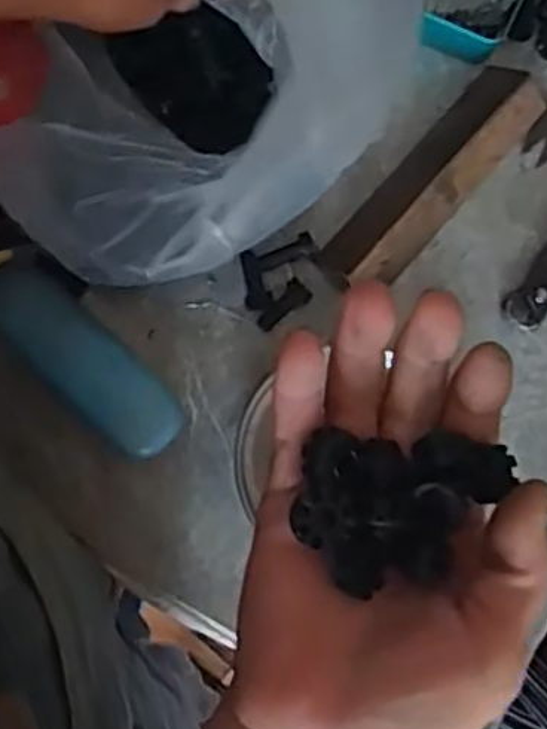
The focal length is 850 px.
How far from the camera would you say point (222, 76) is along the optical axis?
0.524 meters

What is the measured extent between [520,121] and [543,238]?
82 mm

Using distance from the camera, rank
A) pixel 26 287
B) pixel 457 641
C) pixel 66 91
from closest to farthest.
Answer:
1. pixel 457 641
2. pixel 66 91
3. pixel 26 287

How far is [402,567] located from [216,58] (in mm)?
354

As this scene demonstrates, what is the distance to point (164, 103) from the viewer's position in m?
0.505

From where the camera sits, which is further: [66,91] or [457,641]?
[66,91]

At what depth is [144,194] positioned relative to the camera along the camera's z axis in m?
0.413

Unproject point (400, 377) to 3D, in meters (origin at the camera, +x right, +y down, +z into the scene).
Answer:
(0.042, 0.003, 0.291)

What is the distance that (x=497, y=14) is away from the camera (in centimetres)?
57.3

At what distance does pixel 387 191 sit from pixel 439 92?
0.083 metres

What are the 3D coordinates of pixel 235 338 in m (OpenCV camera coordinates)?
(-0.026, -0.018, 0.564)

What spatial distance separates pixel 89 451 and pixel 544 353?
30.6cm

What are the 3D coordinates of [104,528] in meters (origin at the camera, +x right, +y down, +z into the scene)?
(-0.109, 0.104, 0.558)

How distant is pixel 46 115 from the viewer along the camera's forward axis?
41.6cm

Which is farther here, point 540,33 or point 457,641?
point 540,33

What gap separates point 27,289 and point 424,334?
34.8 cm

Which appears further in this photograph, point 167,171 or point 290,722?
point 167,171

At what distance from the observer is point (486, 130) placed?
1.823 ft

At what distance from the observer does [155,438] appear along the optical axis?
0.535m

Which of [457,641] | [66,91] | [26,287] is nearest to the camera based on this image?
[457,641]

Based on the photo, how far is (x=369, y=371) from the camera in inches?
11.47

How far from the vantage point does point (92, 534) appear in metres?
0.558
